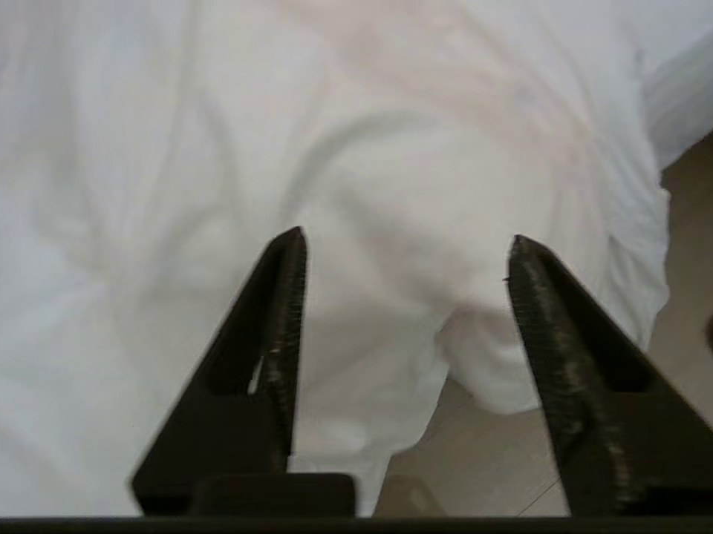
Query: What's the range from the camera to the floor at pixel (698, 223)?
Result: 904 millimeters
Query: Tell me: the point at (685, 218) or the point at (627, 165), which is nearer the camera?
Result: the point at (627, 165)
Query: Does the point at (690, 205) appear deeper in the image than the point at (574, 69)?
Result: yes
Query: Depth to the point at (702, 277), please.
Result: 873 millimeters
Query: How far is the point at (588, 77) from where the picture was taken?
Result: 342 millimeters
